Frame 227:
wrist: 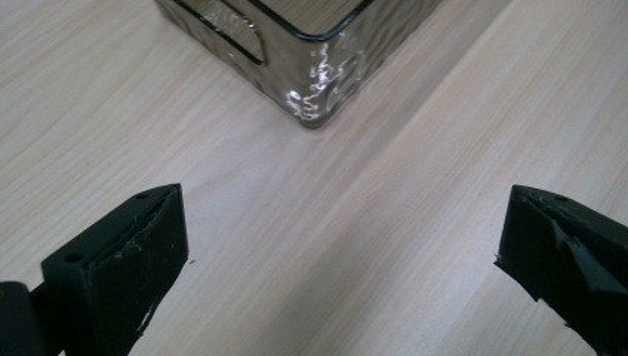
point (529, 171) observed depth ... 7.3 inches
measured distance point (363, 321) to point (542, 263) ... 4.1 inches
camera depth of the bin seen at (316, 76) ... 5.8 inches
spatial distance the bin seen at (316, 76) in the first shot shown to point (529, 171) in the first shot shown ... 5.4 inches
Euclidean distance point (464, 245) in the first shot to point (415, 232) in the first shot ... 1.1 inches
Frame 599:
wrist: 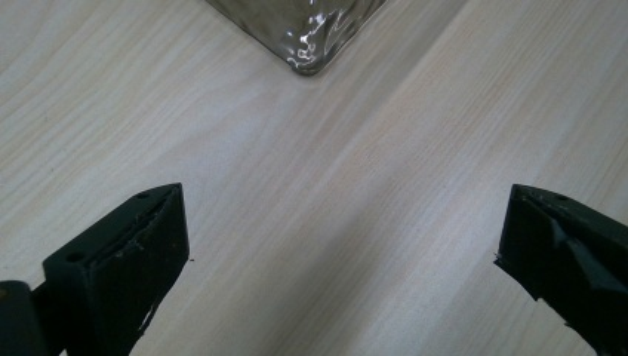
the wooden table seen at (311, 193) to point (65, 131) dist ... 5.0 inches
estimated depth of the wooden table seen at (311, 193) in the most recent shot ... 6.2 inches
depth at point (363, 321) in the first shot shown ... 6.3 inches
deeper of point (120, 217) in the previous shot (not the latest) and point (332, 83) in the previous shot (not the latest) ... point (332, 83) in the previous shot (not the latest)
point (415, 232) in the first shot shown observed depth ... 6.9 inches
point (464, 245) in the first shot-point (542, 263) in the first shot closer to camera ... point (542, 263) in the first shot
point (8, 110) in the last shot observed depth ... 6.4 inches
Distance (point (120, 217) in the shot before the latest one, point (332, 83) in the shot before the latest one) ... 4.7 inches
